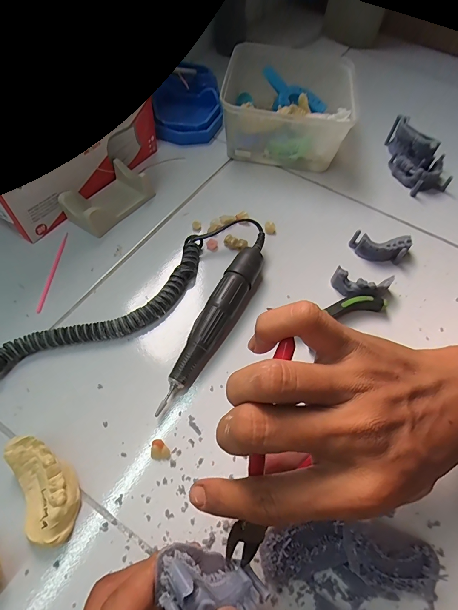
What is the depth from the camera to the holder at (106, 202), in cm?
35.4
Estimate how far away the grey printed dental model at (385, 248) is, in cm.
34.6
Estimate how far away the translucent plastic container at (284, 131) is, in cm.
44.4
